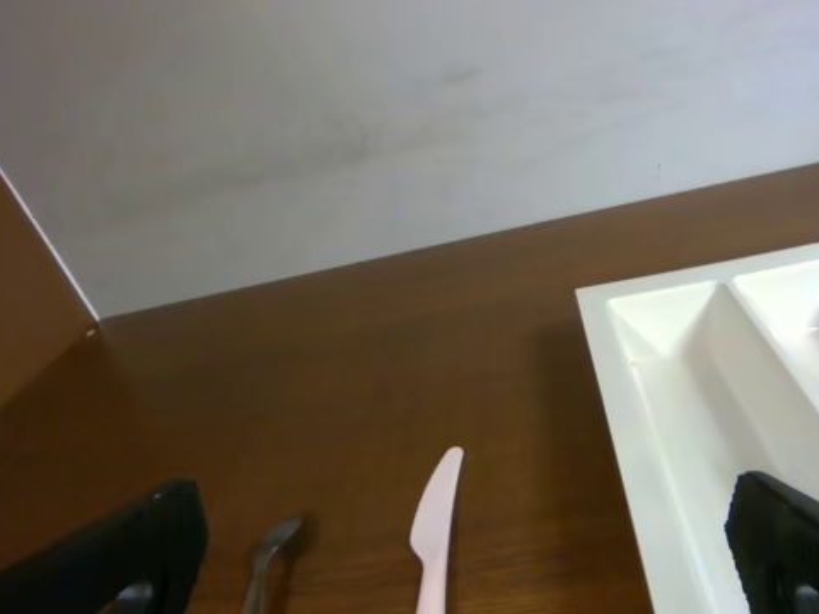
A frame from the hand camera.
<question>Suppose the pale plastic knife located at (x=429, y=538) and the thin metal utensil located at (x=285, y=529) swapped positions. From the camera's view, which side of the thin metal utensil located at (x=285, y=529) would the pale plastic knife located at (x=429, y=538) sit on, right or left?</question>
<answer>left</answer>
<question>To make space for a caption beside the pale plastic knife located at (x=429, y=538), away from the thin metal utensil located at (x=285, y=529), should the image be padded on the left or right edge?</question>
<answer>right</answer>
